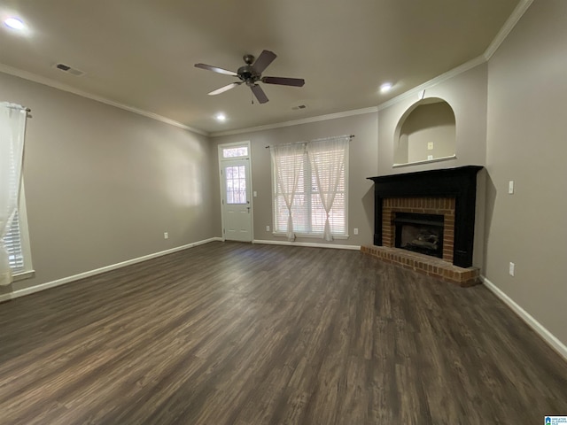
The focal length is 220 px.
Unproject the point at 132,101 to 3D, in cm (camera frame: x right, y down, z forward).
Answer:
(-250, -184, 371)

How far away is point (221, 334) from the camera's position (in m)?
1.89

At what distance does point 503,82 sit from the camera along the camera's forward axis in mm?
2385

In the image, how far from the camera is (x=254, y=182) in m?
5.40

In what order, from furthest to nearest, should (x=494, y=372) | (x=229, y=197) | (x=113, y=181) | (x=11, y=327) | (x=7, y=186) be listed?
(x=229, y=197) > (x=113, y=181) > (x=7, y=186) > (x=11, y=327) > (x=494, y=372)

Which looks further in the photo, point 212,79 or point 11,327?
point 212,79

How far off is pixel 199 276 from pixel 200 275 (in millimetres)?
35

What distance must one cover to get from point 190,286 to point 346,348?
2.10m

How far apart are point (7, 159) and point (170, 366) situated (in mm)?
3156

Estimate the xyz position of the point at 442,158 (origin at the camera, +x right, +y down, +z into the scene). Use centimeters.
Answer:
(239, -82, 336)

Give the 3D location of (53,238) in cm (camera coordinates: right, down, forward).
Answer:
(-311, 35, 302)

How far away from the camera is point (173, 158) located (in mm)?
4750

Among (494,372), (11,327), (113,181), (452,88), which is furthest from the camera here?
(113,181)

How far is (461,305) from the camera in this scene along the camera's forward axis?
7.41ft

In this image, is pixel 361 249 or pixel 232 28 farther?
pixel 361 249

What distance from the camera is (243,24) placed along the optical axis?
210cm

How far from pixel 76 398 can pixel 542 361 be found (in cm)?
295

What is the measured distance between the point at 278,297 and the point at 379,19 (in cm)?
296

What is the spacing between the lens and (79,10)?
74.2 inches

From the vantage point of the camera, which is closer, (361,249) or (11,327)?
(11,327)

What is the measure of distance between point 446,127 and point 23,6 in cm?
517

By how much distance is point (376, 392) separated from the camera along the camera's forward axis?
1290 mm

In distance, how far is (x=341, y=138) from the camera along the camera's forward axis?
4516 mm
